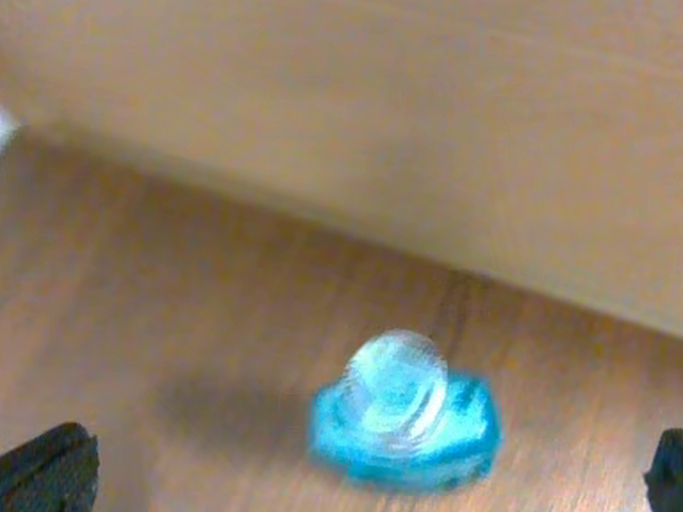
Camera-wise, point (x=104, y=288) or point (x=648, y=412), which is closer?

Point (x=648, y=412) is the nearer one.

Compare point (x=49, y=188) with point (x=619, y=66): which one is closer to the camera?

Point (x=619, y=66).

Along the viewing direction, how far away is point (x=45, y=81) in cm?

Roughly 39.7cm.

What depth would a depth sensor at the camera report for point (x=200, y=247) in cm?

It's 42.2cm away.

Point (x=576, y=77) closer than 30cm to the lens? Write 1 for yes and 0 for no.

1

